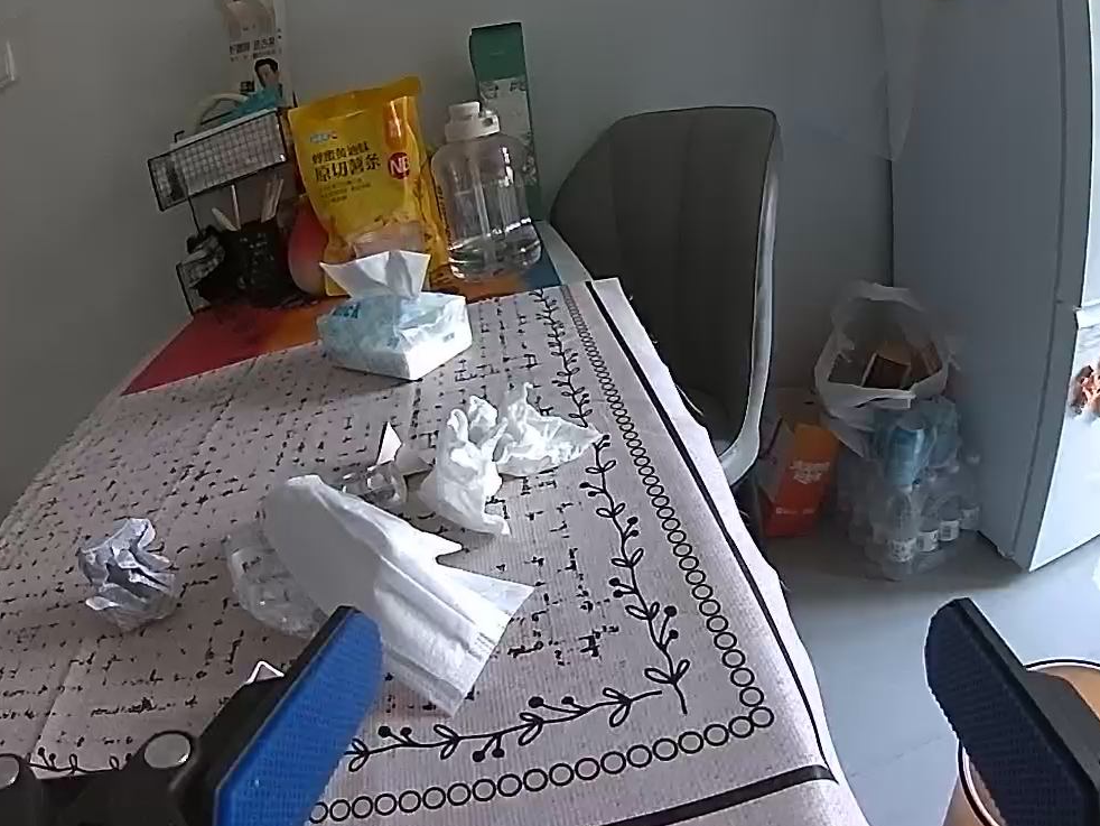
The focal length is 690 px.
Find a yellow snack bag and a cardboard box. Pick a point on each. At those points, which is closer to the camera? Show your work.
Yellow snack bag: pixel (361, 155), depth ≈ 84.5 cm
Cardboard box: pixel (796, 457), depth ≈ 137.7 cm
Depths: 84.5 < 137.7
Closer: yellow snack bag
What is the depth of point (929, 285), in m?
1.329
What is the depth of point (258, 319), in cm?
89.0
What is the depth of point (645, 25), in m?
1.122
